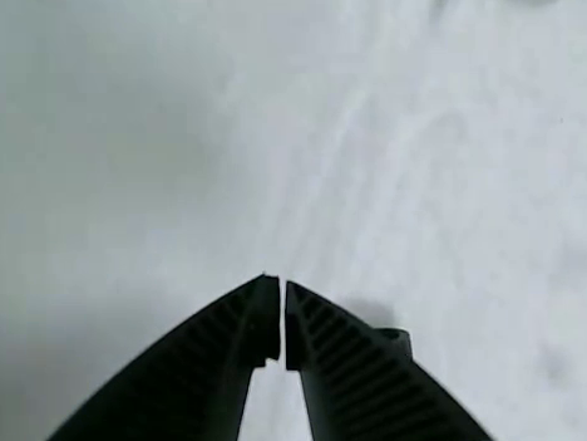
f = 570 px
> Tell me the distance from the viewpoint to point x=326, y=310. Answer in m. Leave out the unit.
0.121
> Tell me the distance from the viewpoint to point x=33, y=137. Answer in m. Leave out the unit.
0.176
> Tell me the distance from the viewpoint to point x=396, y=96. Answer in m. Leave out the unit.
0.165
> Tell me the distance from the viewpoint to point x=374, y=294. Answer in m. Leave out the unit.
0.169
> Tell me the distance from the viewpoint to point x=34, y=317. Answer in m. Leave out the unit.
0.180
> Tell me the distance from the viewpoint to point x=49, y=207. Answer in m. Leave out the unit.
0.177
